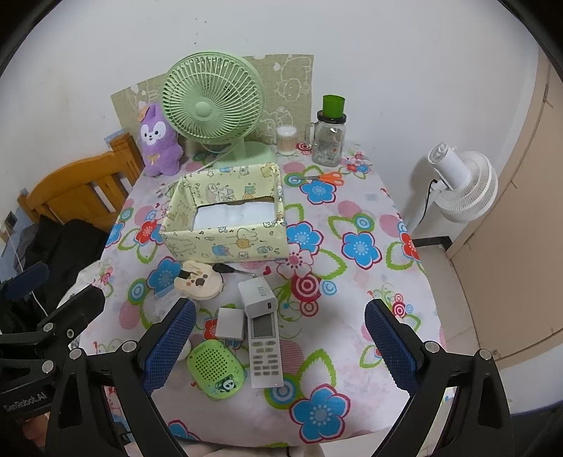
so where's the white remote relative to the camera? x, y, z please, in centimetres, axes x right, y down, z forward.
(-1.7, 17.8, 25.0)
